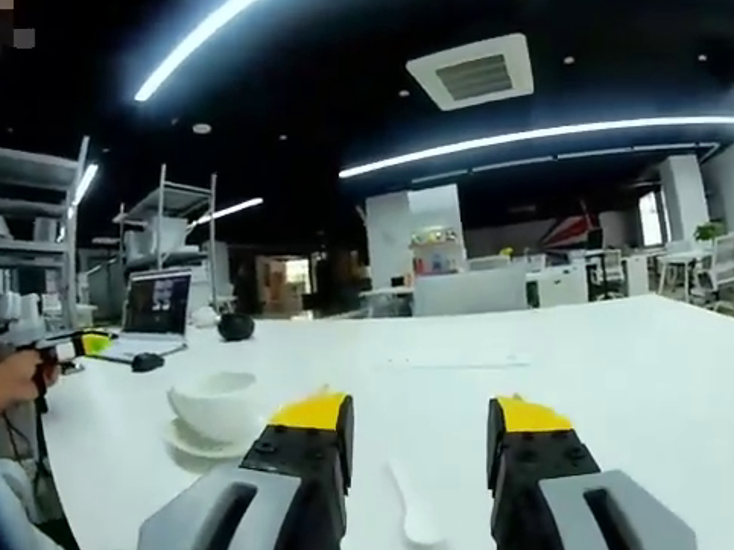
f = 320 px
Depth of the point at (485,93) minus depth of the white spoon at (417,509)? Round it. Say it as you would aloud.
two hundred nineteen centimetres
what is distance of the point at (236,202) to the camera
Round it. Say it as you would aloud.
five hundred twenty-two centimetres
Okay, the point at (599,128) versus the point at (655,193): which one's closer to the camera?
the point at (599,128)
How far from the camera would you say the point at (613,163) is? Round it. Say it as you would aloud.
four hundred two centimetres
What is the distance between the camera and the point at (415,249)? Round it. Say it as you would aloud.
four hundred twenty-seven centimetres
